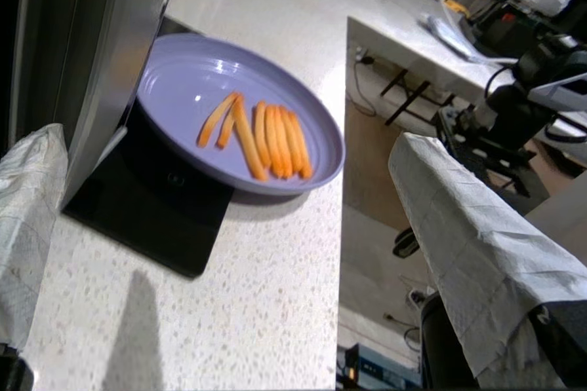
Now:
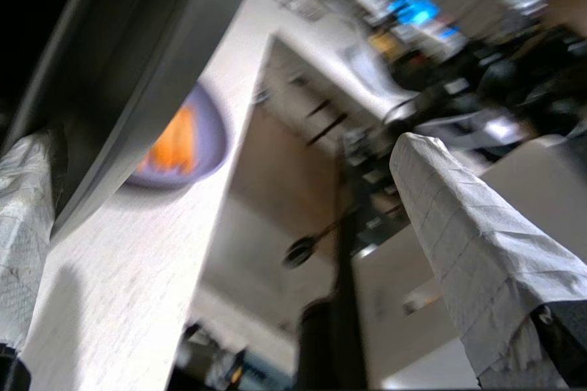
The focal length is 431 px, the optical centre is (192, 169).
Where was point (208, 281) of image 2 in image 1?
hidden
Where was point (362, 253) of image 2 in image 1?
hidden
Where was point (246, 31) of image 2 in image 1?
[323, 21]
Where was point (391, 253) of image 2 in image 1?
hidden
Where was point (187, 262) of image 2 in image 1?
[326, 266]
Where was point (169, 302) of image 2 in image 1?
[319, 308]
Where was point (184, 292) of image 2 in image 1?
[330, 298]
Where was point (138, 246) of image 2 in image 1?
[278, 256]
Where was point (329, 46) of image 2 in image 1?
[409, 20]
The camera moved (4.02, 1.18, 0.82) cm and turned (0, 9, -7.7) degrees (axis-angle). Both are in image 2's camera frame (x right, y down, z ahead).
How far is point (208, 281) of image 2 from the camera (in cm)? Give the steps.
In image 1: hidden, so can't triangulate
Depth by eye ≈ 136.7 cm
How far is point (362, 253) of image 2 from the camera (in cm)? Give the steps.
In image 1: hidden, so can't triangulate
Depth by eye ≈ 52.9 cm
